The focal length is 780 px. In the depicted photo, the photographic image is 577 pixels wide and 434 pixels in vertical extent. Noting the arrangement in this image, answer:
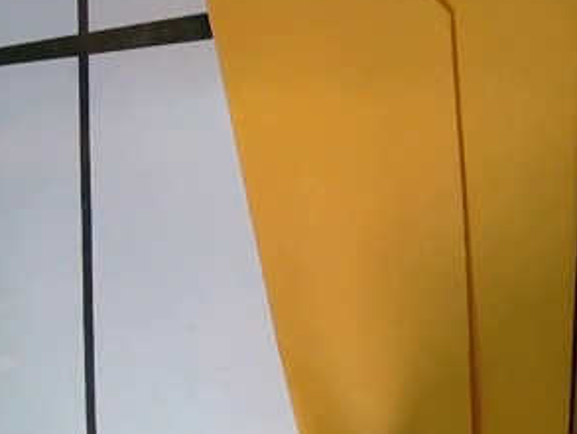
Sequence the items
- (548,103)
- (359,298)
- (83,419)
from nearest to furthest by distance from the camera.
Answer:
1. (548,103)
2. (359,298)
3. (83,419)

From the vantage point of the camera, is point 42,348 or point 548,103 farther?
point 42,348

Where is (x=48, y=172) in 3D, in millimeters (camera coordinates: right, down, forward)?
(-48, -9, 162)

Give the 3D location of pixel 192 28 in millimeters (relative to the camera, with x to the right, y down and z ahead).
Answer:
(-15, -29, 122)

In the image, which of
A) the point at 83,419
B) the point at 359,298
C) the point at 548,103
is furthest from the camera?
the point at 83,419

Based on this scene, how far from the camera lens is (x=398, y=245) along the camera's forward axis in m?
0.090

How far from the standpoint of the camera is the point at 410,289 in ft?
0.292

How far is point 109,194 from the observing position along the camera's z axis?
144 mm

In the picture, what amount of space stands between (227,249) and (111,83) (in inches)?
1.67

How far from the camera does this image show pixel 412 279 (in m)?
0.089

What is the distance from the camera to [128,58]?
13.6cm

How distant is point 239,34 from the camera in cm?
11.0

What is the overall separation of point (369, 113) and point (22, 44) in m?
0.102

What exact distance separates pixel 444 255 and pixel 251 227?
3.6 cm

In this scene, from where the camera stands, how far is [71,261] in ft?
0.515

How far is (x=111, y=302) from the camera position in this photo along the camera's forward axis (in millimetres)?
146

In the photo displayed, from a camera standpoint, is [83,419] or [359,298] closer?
[359,298]

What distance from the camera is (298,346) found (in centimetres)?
10.6

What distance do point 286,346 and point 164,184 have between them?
38 millimetres

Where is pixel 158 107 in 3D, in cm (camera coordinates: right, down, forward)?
(-2.1, -1.8, 13.0)

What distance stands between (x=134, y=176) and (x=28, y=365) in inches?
2.49
